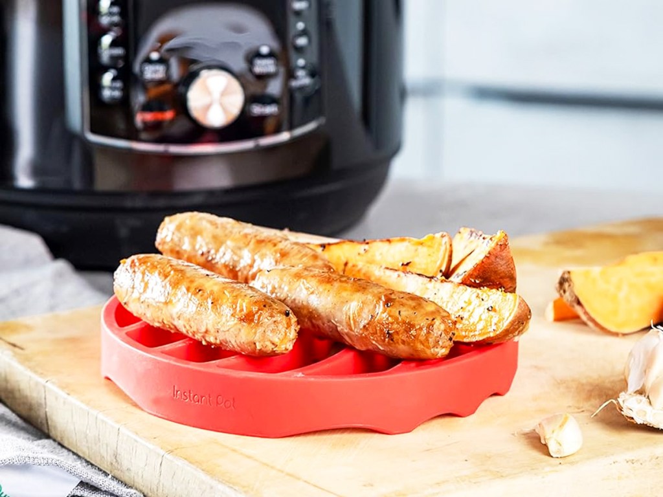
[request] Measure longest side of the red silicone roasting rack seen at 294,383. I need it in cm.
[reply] 18.7
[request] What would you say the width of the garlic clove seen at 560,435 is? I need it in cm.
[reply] 1.9
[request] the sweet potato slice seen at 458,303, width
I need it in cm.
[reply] 2.6
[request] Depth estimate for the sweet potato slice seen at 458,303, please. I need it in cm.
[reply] 81.3
